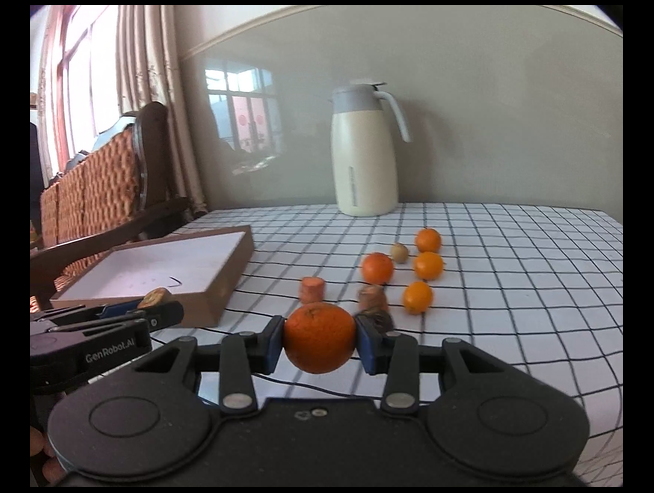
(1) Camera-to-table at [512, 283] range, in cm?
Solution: about 27.5 centimeters
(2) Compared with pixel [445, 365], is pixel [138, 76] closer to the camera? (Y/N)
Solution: N
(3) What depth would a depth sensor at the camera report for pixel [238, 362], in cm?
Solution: about 7.4 centimeters
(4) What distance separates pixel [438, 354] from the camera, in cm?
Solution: about 8.5 centimeters
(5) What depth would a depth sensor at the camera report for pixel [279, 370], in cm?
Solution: about 22.0 centimeters
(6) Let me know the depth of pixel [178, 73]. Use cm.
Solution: about 66.2 centimeters
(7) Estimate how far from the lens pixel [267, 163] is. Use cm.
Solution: about 73.4 centimeters
